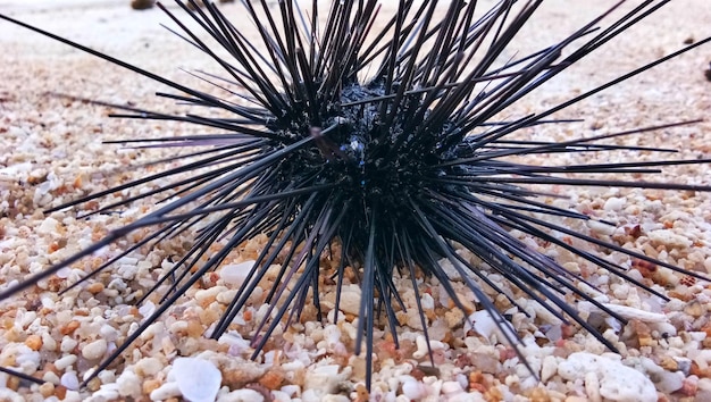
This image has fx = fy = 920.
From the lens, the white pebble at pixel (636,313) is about 242 millimeters away.
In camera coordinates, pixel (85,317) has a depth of 245 millimeters.
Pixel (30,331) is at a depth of 240 millimeters.
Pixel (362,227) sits 236 millimeters from the camera.
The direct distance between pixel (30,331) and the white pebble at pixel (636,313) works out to 159 millimeters.
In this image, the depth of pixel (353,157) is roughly 226 millimeters.
